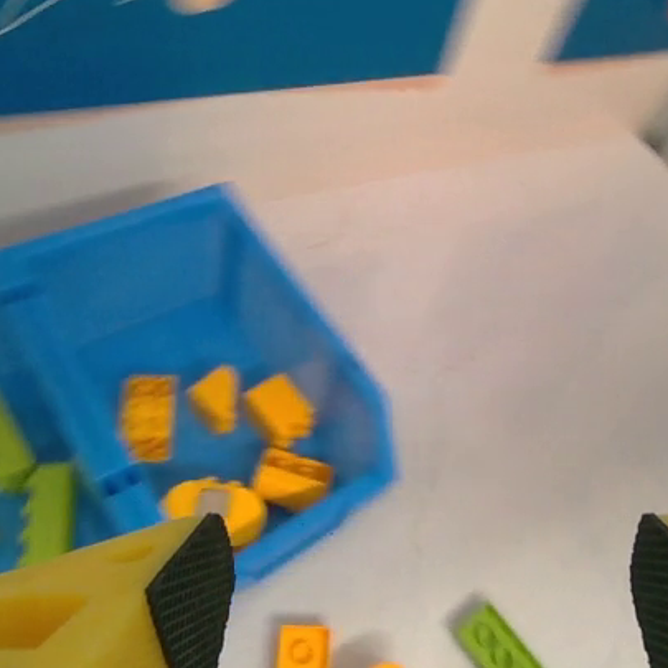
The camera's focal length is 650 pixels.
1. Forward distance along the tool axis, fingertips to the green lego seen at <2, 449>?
approx. 9.7 inches
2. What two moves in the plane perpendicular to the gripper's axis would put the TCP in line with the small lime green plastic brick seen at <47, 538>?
left: 8.7 inches, then down: 8.3 inches
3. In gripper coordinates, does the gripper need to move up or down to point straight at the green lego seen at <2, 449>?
down
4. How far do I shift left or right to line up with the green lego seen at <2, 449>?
left: 10.3 inches
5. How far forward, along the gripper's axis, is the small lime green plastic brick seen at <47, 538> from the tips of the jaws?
approx. 8.2 inches
